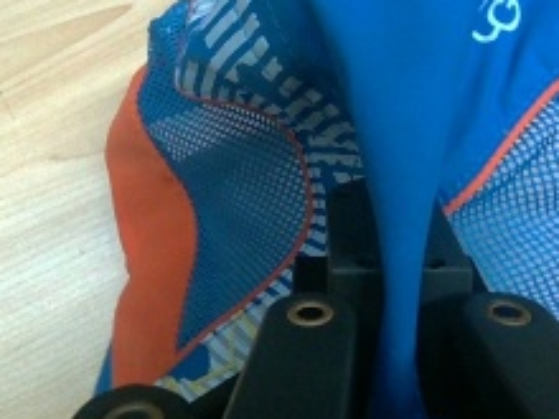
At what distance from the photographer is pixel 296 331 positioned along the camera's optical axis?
0.234ft

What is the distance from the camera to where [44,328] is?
0.647ft

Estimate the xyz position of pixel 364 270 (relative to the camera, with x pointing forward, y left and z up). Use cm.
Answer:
(8.3, -1.3, -0.9)

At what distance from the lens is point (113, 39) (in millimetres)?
235

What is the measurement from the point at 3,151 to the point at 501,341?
20.5 centimetres

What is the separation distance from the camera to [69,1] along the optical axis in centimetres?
24.1

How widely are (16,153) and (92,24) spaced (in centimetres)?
6.4

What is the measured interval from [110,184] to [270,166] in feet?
0.279

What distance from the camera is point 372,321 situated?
85 mm

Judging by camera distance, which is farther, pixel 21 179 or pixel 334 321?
pixel 21 179

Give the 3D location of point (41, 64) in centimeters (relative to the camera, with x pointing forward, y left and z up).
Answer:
(23.1, 9.6, 5.9)

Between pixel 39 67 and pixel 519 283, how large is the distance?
0.202 m

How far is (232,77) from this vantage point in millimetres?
130

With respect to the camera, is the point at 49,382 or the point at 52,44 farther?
the point at 52,44

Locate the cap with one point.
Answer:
(445, 120)

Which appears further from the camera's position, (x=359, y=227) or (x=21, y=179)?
(x=21, y=179)

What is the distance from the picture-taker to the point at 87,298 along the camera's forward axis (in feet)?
0.658

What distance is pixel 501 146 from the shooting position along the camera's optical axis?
12.4cm
